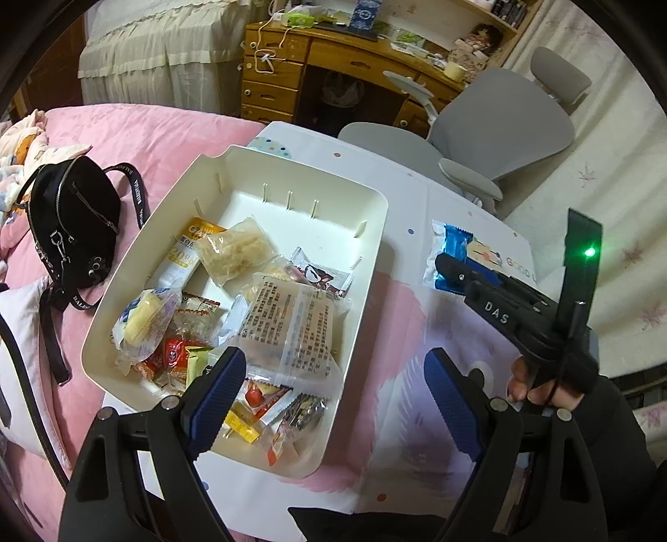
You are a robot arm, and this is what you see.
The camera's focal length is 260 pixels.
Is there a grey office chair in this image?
Yep
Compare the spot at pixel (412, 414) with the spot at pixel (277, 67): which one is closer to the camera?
The spot at pixel (412, 414)
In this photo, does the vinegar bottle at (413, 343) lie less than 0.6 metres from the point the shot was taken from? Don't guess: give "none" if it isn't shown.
none
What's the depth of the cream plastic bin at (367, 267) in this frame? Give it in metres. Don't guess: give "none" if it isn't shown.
Approximately 0.267 metres
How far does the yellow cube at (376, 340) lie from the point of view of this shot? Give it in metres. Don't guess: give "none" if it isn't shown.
none
